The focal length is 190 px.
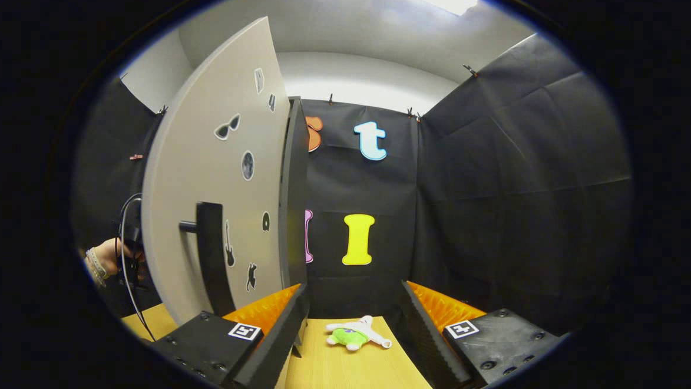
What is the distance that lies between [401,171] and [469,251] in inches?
24.97

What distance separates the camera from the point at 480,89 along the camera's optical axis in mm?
583

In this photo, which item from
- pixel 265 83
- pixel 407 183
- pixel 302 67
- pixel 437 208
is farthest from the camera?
pixel 302 67

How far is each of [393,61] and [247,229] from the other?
2537mm

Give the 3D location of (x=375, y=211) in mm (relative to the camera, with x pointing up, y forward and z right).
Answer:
(-104, 1014, 164)

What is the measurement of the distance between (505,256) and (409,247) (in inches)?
23.72

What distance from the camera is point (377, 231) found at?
3.289 ft

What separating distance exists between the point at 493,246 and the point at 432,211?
43.4 cm

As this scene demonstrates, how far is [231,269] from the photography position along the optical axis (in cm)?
18.7

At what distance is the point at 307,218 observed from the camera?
946mm

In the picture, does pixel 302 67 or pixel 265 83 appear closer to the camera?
pixel 265 83

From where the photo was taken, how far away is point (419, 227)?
1009 mm

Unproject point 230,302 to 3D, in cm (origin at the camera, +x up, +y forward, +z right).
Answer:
(-10.8, 12.0, -10.5)

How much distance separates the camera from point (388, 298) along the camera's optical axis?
3.180ft

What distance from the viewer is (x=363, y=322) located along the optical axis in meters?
0.659

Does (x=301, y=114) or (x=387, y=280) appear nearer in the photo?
(x=301, y=114)

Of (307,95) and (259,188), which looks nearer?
(259,188)

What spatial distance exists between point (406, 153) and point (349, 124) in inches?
15.87

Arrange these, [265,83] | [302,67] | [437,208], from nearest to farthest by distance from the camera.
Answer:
[265,83]
[437,208]
[302,67]

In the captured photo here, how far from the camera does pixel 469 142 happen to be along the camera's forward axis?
69.9 centimetres

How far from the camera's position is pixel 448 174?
2.760 feet

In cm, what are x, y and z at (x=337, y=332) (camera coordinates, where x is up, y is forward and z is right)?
(-63.4, 57.0, -4.0)

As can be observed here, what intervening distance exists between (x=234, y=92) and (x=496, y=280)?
923 mm
